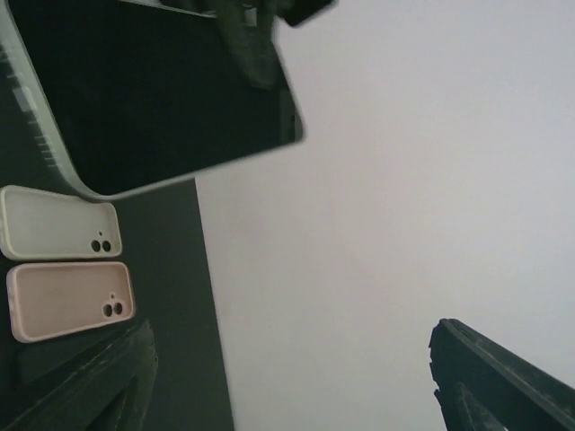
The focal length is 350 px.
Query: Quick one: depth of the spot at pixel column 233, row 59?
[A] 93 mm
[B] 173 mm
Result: [B] 173 mm
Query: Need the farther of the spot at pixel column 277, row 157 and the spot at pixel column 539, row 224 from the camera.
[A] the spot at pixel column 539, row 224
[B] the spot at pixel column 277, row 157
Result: [B] the spot at pixel column 277, row 157
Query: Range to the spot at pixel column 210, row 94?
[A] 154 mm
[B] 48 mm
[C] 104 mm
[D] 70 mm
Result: [A] 154 mm
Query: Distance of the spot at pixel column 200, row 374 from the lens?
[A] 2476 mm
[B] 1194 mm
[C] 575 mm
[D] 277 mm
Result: [C] 575 mm
